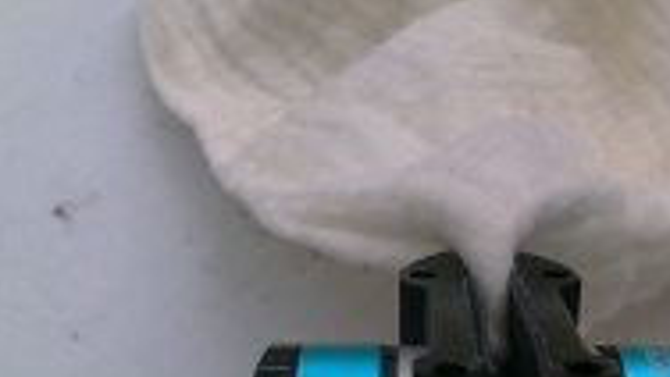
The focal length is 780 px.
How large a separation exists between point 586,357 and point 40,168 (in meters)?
0.199

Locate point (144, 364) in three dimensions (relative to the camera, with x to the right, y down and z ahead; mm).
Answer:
(-46, 44, 191)

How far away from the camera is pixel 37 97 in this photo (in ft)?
0.866

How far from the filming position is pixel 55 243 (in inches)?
8.65

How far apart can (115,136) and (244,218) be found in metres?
0.055

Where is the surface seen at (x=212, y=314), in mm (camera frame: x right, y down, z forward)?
(-31, 33, 199)

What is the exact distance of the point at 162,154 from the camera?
241mm

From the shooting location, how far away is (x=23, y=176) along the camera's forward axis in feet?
0.786

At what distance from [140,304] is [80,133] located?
7.2 cm

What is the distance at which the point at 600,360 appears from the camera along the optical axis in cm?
7.8

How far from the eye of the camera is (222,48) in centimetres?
24.1

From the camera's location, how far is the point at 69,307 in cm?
20.5

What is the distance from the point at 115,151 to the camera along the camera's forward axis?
24.4 centimetres

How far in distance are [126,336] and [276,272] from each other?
0.041 meters

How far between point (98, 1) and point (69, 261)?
4.76 inches

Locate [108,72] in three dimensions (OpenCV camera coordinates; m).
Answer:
(-0.074, -0.037, 0.270)

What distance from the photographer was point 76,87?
266mm
